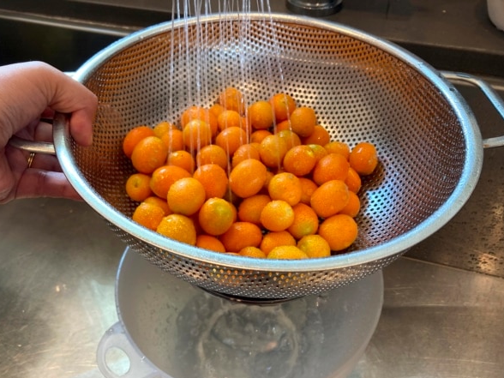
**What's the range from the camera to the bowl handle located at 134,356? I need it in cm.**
54.5 cm

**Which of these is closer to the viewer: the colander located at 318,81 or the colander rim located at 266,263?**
the colander rim

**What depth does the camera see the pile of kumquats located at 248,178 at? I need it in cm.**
54.4 cm

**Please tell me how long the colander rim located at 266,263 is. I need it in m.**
0.257 m

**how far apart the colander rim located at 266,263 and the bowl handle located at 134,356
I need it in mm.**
157 mm

